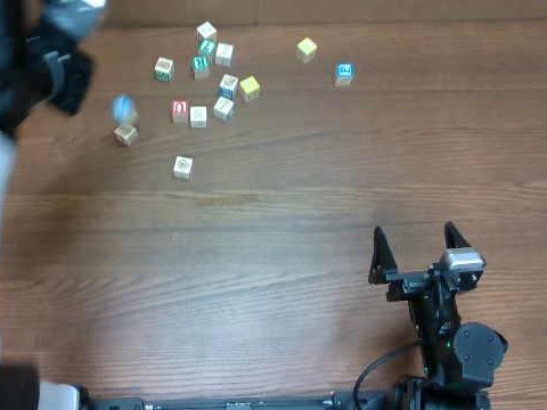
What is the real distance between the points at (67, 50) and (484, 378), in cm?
59.1
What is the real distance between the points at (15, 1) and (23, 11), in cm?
1.5
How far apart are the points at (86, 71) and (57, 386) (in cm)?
37.5
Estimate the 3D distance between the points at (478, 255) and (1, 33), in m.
0.63
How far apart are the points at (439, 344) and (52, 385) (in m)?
0.46
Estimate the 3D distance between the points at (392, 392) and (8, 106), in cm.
60.9
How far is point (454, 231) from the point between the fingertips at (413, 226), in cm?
5.4
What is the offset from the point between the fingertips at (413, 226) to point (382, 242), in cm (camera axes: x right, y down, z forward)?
-5.2, 2.1, -2.4
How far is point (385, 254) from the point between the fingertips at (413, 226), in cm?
7.5
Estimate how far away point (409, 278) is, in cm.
68.2
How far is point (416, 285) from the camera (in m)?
0.68
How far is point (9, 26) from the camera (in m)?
0.48
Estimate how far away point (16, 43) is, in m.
0.49
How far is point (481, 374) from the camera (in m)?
0.57
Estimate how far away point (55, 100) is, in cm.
60.4
